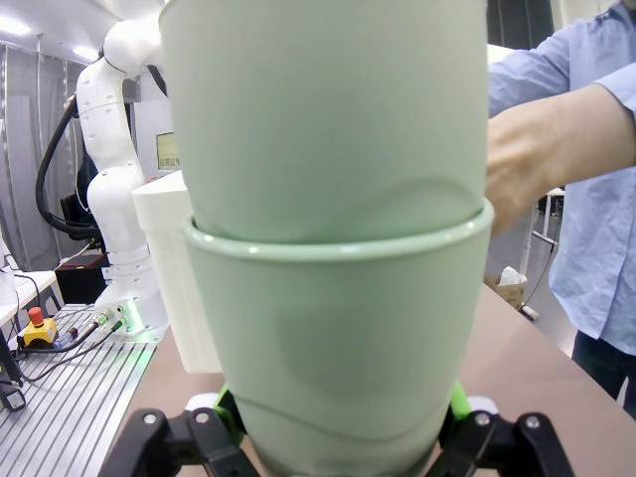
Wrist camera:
The camera sees the mint cups @ <334, 328> at a depth of seven centimetres.
Of the surface at <437, 35> and the surface at <441, 322>, the one with the larger depth is the surface at <441, 322>.
Seen from the camera, the surface at <37, 220> lies at a depth of three hundred one centimetres.
The surface at <314, 241> has a depth from the camera of six centimetres.
Seen from the camera, of the surface at <329, 375> and the surface at <44, 371> the further one is the surface at <44, 371>.
Looking through the camera, the surface at <421, 433> is about nine centimetres away.
